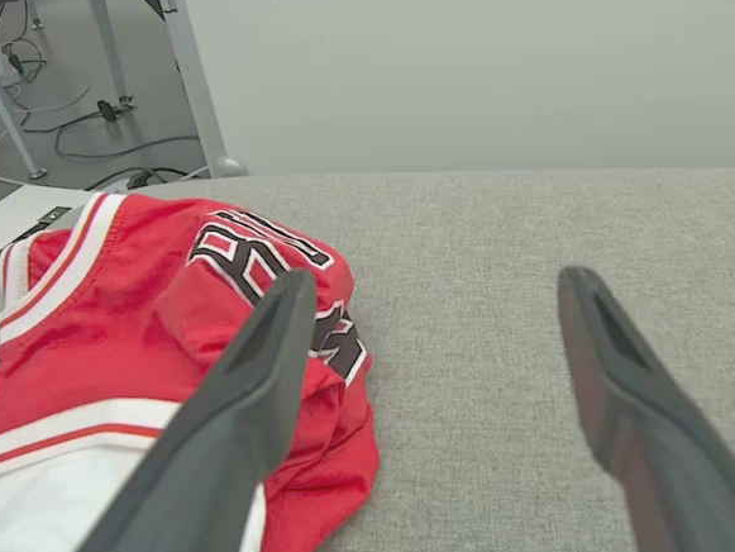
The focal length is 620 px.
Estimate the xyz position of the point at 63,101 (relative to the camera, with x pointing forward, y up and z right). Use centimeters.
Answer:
(173.0, 48.4, -83.7)

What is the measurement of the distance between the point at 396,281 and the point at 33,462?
19.3 cm

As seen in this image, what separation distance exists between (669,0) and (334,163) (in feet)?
1.313

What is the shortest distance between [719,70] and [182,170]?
105.6 cm

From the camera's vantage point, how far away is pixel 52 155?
4.774 ft

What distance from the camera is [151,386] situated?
0.257m

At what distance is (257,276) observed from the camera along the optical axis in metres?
0.253

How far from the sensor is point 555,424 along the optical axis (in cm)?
26.4

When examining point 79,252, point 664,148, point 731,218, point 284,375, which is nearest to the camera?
point 284,375

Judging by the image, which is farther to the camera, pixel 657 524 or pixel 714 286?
pixel 714 286

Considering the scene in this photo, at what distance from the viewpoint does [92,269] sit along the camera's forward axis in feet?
1.000

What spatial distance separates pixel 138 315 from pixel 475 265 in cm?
18.1

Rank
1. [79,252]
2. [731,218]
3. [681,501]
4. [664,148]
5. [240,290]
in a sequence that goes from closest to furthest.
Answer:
1. [681,501]
2. [240,290]
3. [79,252]
4. [731,218]
5. [664,148]

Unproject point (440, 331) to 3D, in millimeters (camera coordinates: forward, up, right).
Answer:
(316, -28, 38)

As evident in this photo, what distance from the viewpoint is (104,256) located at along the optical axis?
30.4 centimetres

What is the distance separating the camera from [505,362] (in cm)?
29.4

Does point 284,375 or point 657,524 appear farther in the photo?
point 284,375

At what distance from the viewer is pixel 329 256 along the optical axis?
27.8cm

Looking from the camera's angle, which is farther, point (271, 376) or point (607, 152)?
point (607, 152)

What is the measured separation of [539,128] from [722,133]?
7.55 inches

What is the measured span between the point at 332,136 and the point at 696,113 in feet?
1.316

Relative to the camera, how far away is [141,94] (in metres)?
1.726

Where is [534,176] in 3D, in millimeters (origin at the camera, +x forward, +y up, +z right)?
(450, 75, 125)
